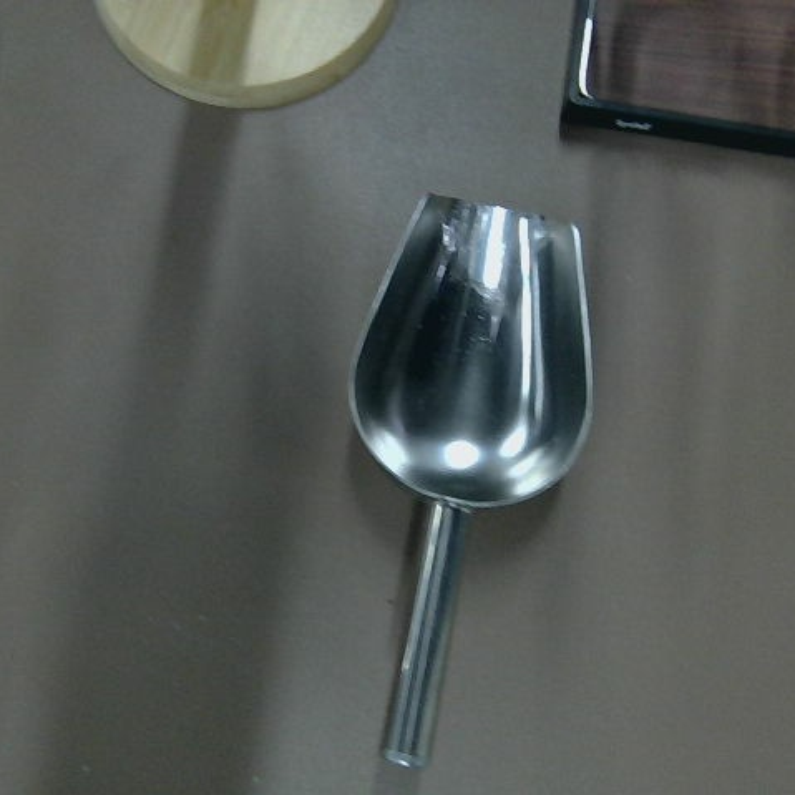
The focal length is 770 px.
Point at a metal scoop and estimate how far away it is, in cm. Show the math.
Location: (472, 380)
Edge pixels: (383, 750), (517, 213)
Size in the image = √((517 − 383)² + (750 − 213)²) = 553 px
Actual size ≈ 22.8 cm
Distance = focal length × actual size ÷ size in the image = 770 × 22.8 ÷ 553 = 31.7 cm
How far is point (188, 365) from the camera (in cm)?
34.5
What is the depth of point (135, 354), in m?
0.344
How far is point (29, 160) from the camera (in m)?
0.356
